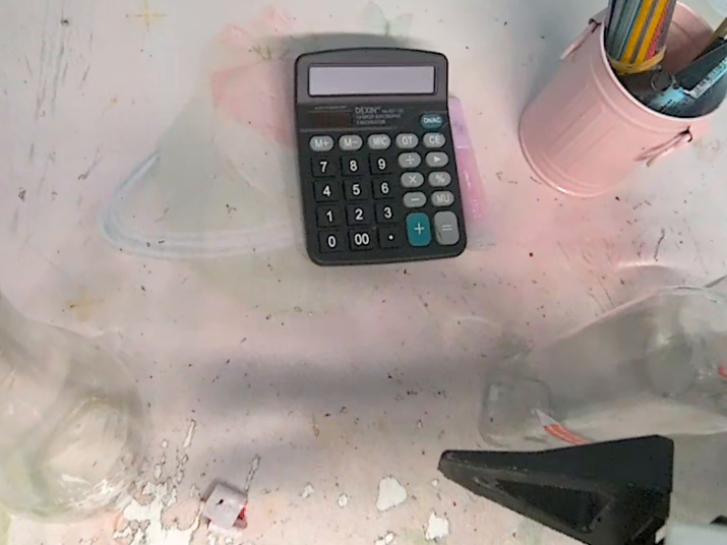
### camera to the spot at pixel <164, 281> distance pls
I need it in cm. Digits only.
45.3

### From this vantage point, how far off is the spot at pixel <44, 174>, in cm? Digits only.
45.0

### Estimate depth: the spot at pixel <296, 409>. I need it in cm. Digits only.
45.3

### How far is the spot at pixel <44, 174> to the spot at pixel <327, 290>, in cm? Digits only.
21.1

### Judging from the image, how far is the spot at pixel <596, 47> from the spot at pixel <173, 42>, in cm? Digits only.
30.4

